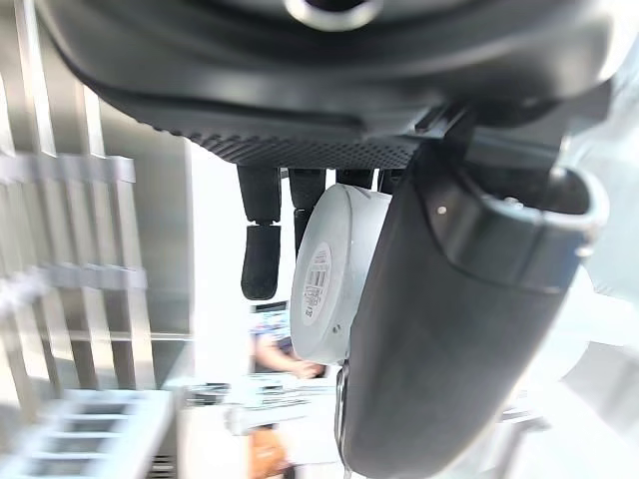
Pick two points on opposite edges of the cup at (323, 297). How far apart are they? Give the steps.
True size ≈ 6.3 cm
Edge pixels: (306, 359), (355, 187)
Apparent size = √((355 - 306)² + (359 - 187)²) = 179 px
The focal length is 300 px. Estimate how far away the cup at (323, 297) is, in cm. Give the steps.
Distance from the camera = focal length · true size / apparent size = 300 · 6.3 / 179 = 10.6 cm
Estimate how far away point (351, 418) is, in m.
0.08
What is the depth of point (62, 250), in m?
0.23
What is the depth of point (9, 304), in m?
0.21
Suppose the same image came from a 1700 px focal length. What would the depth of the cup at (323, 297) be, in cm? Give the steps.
Distance from the camera = focal length · true size / apparent size = 1700 · 6.3 / 179 = 59.8 cm
